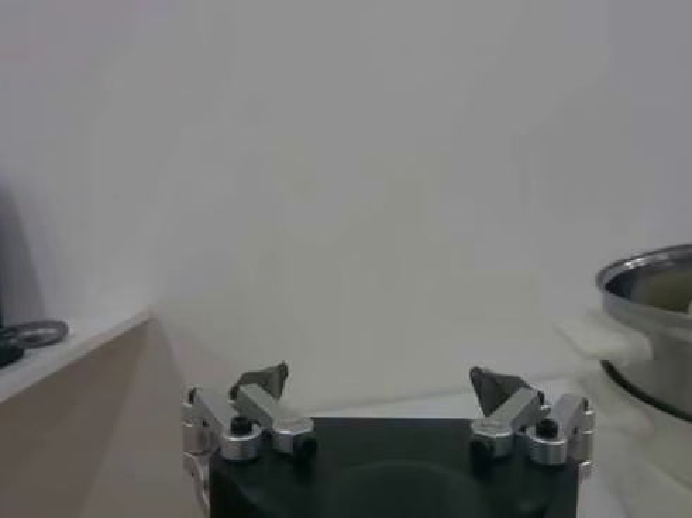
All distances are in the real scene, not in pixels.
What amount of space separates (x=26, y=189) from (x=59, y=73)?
19.1 centimetres

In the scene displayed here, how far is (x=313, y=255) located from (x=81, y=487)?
0.591 meters

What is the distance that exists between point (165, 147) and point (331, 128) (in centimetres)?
26.0

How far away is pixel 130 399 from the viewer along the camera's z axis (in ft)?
2.589

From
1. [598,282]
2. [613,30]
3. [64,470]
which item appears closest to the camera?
[598,282]

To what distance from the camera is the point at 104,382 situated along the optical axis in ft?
2.589

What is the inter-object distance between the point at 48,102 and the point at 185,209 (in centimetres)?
27.0

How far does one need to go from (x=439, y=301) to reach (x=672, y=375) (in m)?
0.414

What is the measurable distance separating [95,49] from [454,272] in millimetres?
644

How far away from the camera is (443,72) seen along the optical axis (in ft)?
2.210

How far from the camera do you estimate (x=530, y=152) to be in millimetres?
673

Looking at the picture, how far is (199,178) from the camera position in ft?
2.388

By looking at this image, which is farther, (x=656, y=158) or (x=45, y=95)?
(x=45, y=95)

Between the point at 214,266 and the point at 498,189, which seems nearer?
the point at 498,189

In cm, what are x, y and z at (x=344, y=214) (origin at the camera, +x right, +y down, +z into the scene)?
(-0.1, -6.7, 71.1)

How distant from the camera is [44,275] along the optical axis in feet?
2.548

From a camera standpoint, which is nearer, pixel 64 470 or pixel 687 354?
pixel 687 354

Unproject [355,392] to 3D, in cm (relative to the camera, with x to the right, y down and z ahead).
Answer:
(1.6, 21.4, 74.3)

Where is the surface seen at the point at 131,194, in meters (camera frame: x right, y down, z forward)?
(-0.337, -0.101, 0.743)

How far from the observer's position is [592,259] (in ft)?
2.244

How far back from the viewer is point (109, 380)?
2.586 feet

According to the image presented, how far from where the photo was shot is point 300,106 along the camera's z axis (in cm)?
69.9

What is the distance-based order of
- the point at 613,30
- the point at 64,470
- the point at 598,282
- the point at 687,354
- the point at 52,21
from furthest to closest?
the point at 64,470, the point at 52,21, the point at 613,30, the point at 598,282, the point at 687,354
